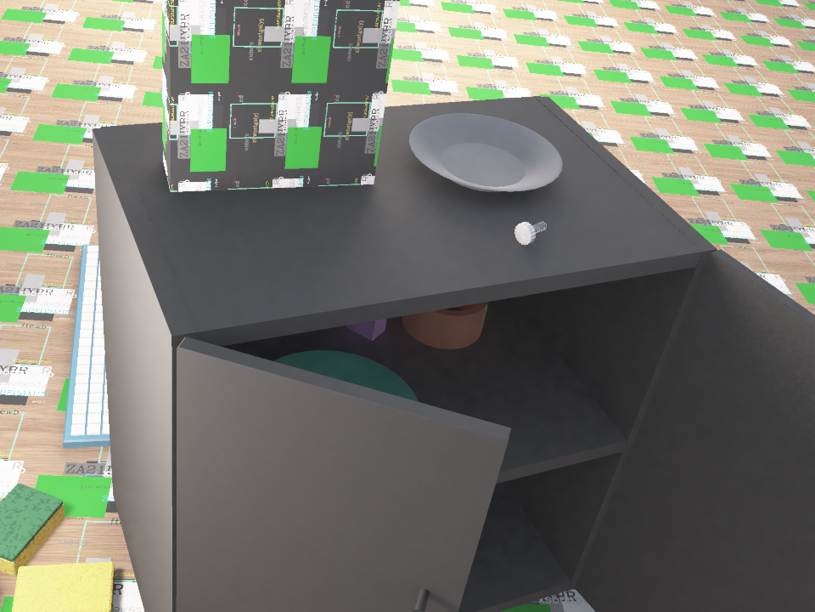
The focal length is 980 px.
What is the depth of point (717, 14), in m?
2.932
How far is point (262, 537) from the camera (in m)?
0.771
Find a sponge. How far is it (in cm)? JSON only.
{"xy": [25, 524], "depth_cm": 110.2}
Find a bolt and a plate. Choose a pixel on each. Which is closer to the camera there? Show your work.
Bolt: at (528, 232), depth ≈ 83.1 cm
Plate: at (486, 152), depth ≈ 95.7 cm
Depths: 83.1 < 95.7
Closer to the camera: bolt
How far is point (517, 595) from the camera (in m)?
1.141
